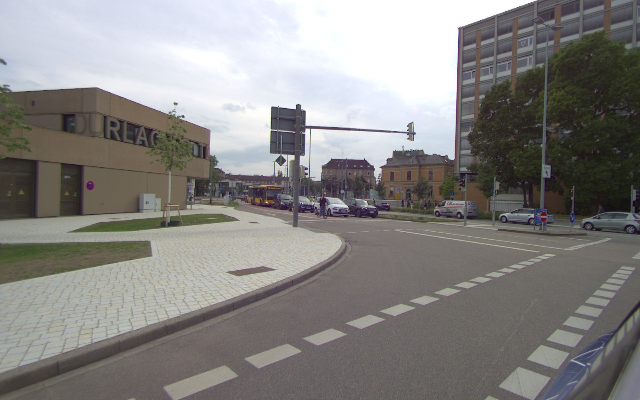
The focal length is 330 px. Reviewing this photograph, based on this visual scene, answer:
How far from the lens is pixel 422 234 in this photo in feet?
46.4

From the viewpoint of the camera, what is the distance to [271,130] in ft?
56.3

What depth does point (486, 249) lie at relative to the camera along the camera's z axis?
33.0 feet

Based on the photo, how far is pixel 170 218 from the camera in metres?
19.9

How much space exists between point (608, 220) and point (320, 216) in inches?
841

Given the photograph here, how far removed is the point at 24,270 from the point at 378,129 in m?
16.9

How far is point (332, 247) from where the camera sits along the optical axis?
9660 millimetres

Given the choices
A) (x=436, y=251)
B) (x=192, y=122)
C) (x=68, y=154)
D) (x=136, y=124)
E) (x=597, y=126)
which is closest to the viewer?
(x=436, y=251)

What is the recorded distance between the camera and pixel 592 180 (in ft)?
110

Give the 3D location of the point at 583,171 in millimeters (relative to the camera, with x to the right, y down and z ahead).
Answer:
(27022, -2368, 33450)

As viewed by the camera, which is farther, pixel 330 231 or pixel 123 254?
pixel 330 231

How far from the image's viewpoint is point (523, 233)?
659 inches

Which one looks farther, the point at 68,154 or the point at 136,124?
the point at 136,124

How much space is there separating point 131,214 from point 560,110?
4812 cm

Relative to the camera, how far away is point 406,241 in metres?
11.9

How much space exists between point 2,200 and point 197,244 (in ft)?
41.7

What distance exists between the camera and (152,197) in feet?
79.8

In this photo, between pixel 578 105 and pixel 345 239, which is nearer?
pixel 345 239

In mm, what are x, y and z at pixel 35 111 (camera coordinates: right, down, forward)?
(-17944, -5200, 21194)

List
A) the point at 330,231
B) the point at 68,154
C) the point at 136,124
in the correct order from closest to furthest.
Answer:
the point at 330,231
the point at 68,154
the point at 136,124

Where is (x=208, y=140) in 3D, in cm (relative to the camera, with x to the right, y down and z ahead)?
(-1050, -526, 3226)

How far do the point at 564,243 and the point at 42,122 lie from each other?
94.3 ft

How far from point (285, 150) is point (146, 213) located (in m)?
11.7
